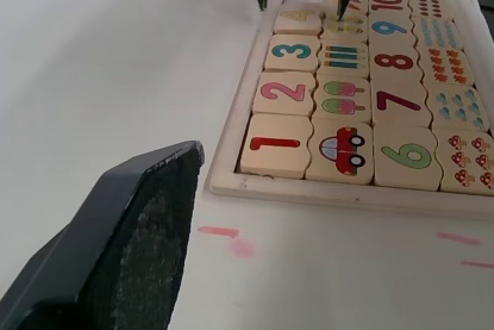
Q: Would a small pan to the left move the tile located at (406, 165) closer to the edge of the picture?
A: Yes
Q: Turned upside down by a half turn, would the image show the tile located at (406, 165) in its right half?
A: No
